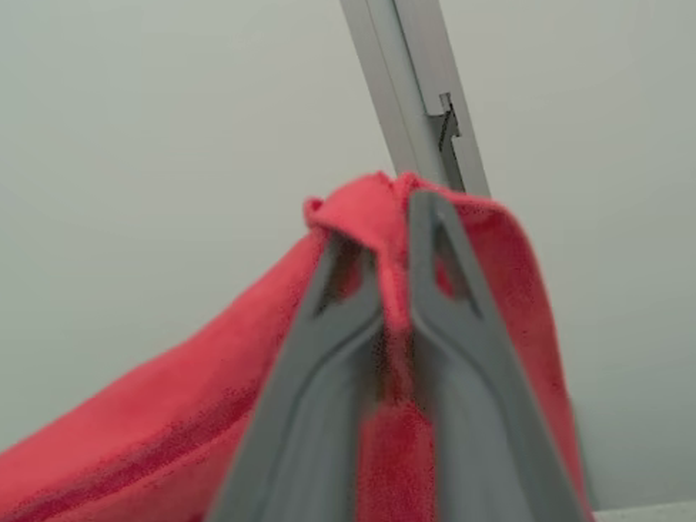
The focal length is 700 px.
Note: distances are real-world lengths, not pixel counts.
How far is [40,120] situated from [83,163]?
4.9 centimetres

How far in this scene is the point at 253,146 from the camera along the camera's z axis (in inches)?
21.78

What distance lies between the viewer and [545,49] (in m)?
0.458

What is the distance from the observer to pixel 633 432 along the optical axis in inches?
22.95

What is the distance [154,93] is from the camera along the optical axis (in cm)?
55.5

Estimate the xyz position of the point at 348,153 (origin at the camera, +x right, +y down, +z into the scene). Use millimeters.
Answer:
(1, -84, 535)

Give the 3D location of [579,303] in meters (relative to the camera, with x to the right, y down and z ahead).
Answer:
(0.181, 0.033, 0.541)

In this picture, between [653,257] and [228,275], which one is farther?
[228,275]

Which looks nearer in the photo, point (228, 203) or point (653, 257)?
point (653, 257)

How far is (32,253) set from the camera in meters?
0.663

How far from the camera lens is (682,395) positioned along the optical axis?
55.4 cm

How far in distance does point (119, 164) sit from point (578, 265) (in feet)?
1.252

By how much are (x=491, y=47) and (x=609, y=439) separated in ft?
1.139

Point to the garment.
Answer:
[387, 217]

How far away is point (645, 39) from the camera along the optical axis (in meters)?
0.435

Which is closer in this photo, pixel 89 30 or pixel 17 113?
pixel 89 30

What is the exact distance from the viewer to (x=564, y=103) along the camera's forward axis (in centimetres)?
47.1

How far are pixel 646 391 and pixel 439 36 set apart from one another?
0.329 meters
